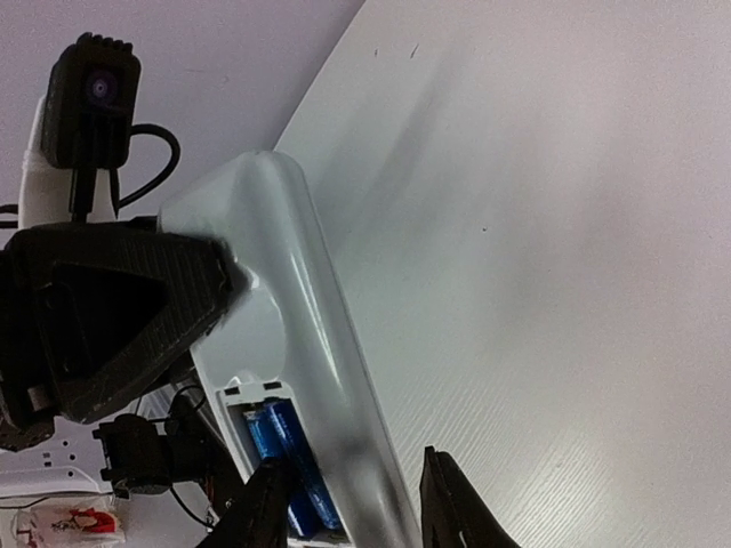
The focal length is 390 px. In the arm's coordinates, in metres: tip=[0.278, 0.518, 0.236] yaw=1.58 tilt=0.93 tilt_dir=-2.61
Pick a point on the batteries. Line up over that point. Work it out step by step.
Batteries: pixel (305, 464)
Spot straight below the gripper: (354, 474)
Error right in the image ≈ -0.007 m
Error up in the image ≈ 0.004 m
Image right, in the arm's axes = (cos(yaw), sin(yaw)) = (cos(1.58), sin(1.58)) = (-0.009, 1.000)
Image up, in the arm's axes = (-sin(yaw), cos(yaw)) = (-1.000, -0.009)
Move = error right × image right + error up × image up = -0.007 × (-0.009, 1.000) + 0.004 × (-1.000, -0.009) = (-0.004, -0.007) m
Goal = tip + move = (0.278, 0.518) + (-0.004, -0.007) = (0.274, 0.511) m
Distance to move = √((-0.004)² + (-0.007)²) = 0.008 m
Lined up before moving (within 0.02 m)? 0.008 < 0.02, so yes
